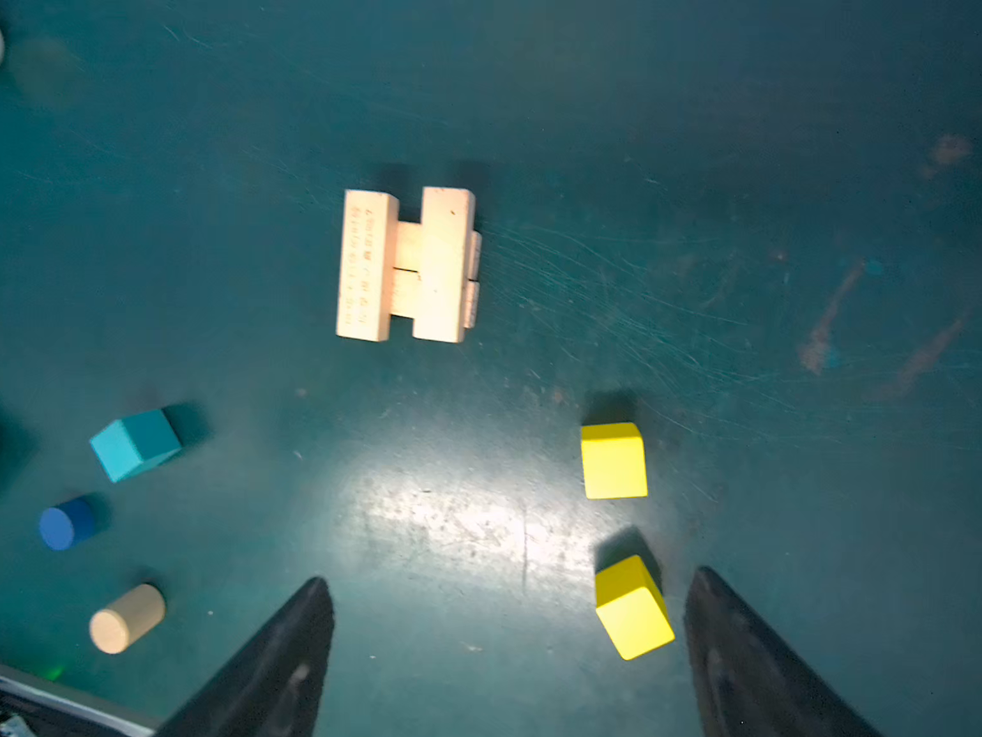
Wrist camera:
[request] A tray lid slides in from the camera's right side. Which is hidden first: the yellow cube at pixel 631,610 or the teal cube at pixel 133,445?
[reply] the yellow cube
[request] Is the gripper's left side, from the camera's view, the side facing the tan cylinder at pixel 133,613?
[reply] yes
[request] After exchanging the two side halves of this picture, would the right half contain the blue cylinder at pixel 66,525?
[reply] yes
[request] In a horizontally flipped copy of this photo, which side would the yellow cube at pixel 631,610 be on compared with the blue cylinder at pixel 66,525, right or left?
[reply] left
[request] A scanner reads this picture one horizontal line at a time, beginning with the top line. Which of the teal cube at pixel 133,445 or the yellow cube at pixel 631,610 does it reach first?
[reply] the teal cube
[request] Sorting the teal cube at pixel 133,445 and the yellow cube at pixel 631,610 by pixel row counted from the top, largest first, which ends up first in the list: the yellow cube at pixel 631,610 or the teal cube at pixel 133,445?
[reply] the yellow cube
